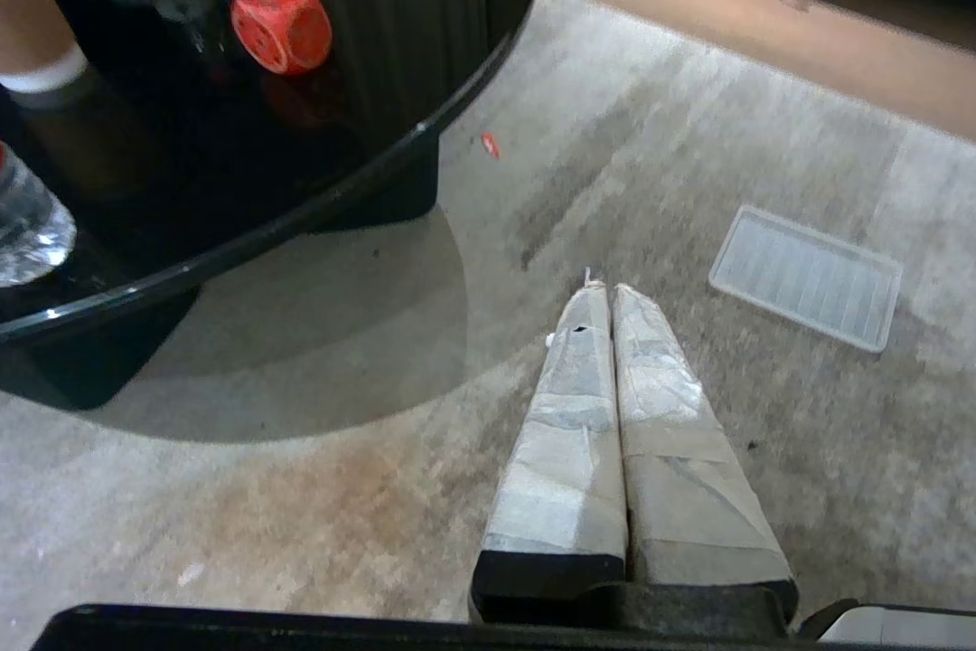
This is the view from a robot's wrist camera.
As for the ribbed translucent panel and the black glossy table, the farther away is the ribbed translucent panel.
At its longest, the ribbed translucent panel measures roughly 10.8 inches.
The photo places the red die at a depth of 16.0 inches.
